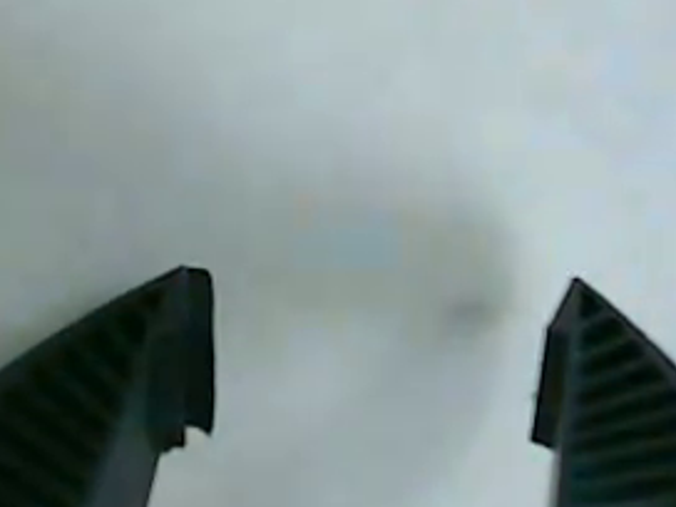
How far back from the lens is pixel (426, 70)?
Depth: 13.0 cm.
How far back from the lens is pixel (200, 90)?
Depth: 12.7 cm.
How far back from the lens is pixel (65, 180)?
Depth: 12.6 cm.
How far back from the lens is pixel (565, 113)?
Depth: 13.3 cm.
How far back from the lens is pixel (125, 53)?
Depth: 12.5 cm.
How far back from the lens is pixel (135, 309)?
Depth: 11.9 cm.
